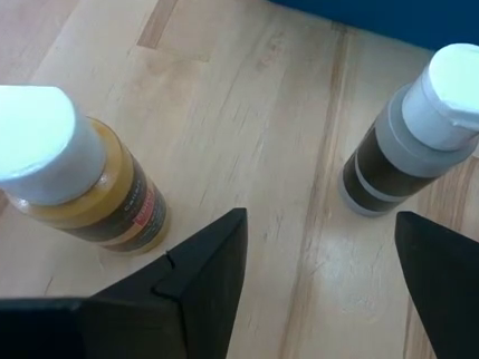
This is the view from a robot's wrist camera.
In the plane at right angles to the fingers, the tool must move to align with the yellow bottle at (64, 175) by 2.6 in to the left and 0.9 in up.
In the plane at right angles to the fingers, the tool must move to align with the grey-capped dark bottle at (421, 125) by 1.2 in to the right and 1.1 in up.
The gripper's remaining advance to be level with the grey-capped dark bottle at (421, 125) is 0.4 in.
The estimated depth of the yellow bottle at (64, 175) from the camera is 3.5 in.
